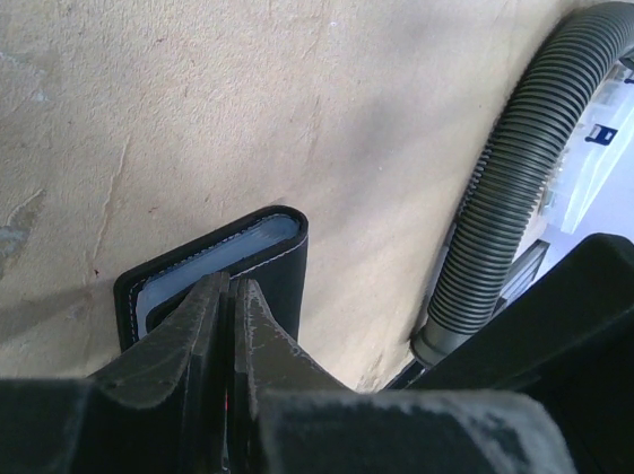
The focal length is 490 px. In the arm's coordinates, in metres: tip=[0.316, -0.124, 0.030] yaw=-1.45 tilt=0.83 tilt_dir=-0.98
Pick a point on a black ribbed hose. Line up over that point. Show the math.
Black ribbed hose: at (619, 31)
Going straight down, the gripper lands at: (187, 256)
Error right in the image ≈ 0.371 m
Error up in the image ≈ 0.040 m
Image right, in the arm's axes = (cos(yaw), sin(yaw)) = (cos(-1.45), sin(-1.45)) = (0.121, -0.993)
Image up, in the arm's axes = (-sin(yaw), cos(yaw)) = (0.993, 0.121)
Move = error right * image right + error up * image up = 0.371 * (0.121, -0.993) + 0.040 * (0.993, 0.121) = (0.085, -0.364) m
Goal = tip + move = (0.316, -0.124) + (0.085, -0.364) = (0.401, -0.488) m
Distance to move = sqrt(0.085^2 + (-0.364)^2) = 0.374 m
Lined up already (within 0.02 m)? 0.374 >= 0.02, so no
